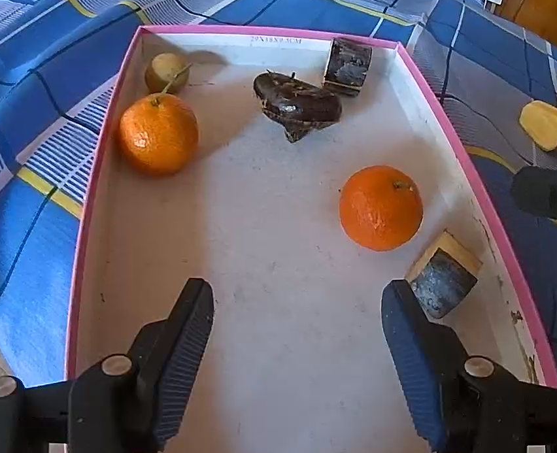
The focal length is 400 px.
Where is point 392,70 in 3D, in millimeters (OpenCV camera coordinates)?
(83, -112, 269)

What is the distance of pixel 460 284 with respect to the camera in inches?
5.99

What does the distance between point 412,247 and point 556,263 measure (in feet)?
0.349

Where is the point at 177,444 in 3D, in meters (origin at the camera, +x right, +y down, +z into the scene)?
(-0.038, 0.083, 0.133)

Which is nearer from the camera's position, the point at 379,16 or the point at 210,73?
the point at 210,73

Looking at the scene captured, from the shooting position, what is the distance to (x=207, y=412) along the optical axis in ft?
0.465

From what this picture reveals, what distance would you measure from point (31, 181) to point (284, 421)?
6.82 inches

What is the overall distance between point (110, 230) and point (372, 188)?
0.121m

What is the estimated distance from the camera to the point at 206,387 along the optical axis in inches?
5.79

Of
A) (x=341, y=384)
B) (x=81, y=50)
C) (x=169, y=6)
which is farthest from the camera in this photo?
(x=169, y=6)

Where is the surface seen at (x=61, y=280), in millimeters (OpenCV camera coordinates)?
(-102, 28, 168)

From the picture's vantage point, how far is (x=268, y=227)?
19.2cm

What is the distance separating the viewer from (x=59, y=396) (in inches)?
2.90

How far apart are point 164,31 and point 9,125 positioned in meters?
0.117

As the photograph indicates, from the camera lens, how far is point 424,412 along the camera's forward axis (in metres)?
0.074

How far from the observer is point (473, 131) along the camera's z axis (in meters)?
0.240

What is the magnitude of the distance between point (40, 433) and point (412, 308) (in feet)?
0.311

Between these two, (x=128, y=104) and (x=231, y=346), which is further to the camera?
(x=128, y=104)

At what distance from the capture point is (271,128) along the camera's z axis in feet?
0.753

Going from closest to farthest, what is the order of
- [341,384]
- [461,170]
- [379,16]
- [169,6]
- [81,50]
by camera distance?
[341,384] → [461,170] → [81,50] → [169,6] → [379,16]

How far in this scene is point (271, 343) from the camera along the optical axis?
0.529 ft

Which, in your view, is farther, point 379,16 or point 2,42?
point 379,16

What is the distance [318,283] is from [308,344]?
0.097 ft
